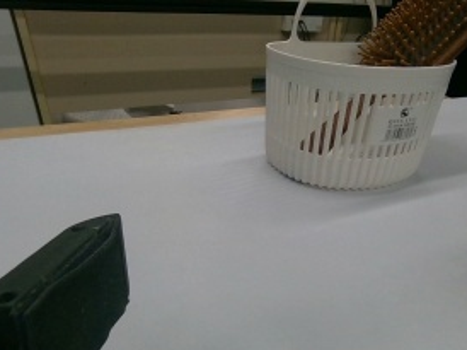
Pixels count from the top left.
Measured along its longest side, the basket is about 0.141 metres.
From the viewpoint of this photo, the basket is 0.276 metres away.
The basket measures 0.096 metres across.
